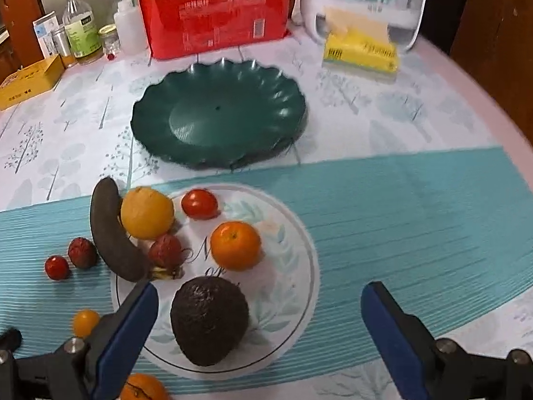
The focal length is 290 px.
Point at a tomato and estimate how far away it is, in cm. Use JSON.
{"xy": [200, 203], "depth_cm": 28.4}
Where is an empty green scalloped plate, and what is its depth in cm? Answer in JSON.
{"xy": [218, 114], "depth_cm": 39.2}
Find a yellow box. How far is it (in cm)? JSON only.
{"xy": [29, 80], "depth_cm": 45.9}
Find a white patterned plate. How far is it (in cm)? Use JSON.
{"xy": [297, 258], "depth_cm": 27.5}
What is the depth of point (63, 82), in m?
0.509
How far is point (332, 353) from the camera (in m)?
0.222
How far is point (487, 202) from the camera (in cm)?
30.9
